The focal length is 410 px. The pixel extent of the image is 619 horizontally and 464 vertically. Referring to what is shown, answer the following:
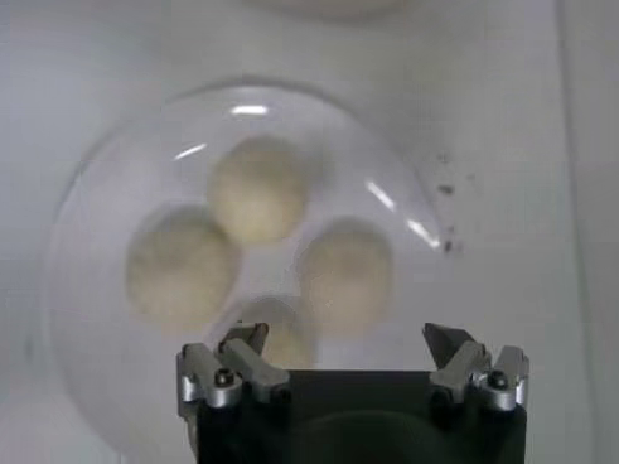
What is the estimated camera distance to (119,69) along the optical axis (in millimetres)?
334

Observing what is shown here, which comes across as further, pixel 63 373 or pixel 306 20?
pixel 306 20

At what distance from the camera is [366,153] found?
34.5 cm

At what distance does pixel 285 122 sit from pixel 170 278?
152mm

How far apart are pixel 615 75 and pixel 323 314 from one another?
362mm

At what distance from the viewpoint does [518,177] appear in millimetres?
375

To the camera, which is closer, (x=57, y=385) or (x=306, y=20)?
(x=57, y=385)

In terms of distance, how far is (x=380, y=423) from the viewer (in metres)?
0.131

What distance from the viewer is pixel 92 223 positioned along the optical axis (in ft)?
1.000

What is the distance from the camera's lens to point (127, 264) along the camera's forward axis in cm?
31.3

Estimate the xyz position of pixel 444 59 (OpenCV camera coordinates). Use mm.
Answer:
(124, -158, 374)

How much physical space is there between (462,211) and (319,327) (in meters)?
0.162

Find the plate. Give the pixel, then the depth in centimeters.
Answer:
[96, 278], 30.6 centimeters

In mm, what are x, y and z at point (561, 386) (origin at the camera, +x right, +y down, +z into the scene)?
(231, 141, 365)

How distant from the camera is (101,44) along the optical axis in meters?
0.334

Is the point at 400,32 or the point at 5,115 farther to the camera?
the point at 400,32

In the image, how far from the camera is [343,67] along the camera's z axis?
1.179 ft

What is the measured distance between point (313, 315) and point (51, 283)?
0.199 meters
